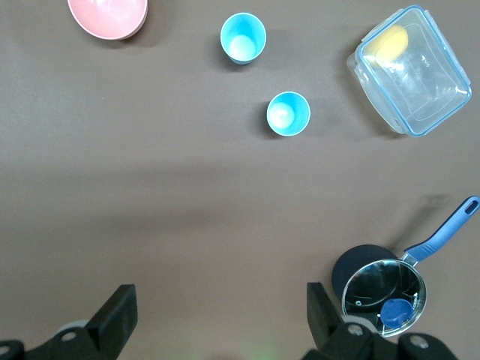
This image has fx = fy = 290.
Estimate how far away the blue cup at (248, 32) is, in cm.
50.4
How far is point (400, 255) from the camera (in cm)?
64.8
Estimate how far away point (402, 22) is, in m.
0.507
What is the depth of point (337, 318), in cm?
11.5
